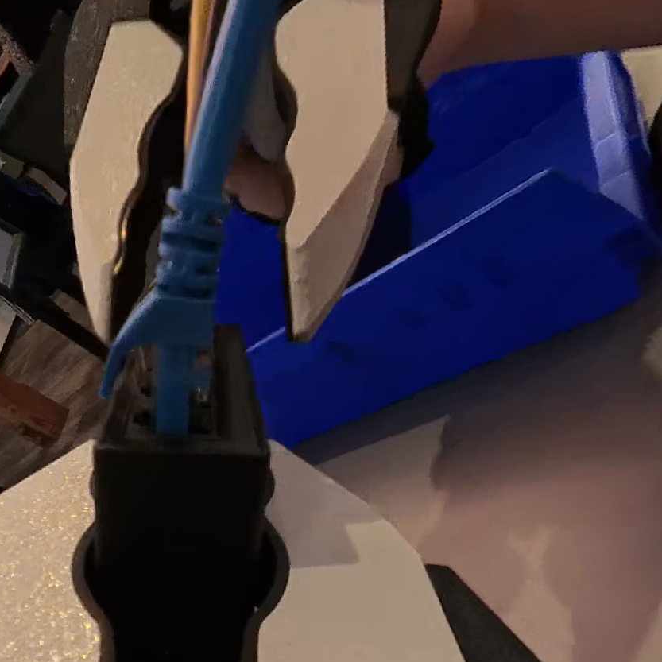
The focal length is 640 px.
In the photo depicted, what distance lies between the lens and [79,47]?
0.200 metres

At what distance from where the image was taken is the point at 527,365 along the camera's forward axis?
1.265 ft

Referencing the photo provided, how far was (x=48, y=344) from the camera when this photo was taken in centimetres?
427.7

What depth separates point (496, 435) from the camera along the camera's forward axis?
36.6 centimetres

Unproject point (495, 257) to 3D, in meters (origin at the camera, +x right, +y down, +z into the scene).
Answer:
(0.070, -0.027, 0.337)

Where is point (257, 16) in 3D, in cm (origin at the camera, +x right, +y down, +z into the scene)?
(-1.0, -3.4, 8.4)

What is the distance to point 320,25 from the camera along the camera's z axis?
0.610 ft

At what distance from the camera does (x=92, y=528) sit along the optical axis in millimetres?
90

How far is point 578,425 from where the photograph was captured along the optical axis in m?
0.340

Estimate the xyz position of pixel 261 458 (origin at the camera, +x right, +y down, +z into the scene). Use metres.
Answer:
(-0.009, 0.017, 0.084)

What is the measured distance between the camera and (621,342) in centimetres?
35.7

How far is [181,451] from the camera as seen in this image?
0.267ft
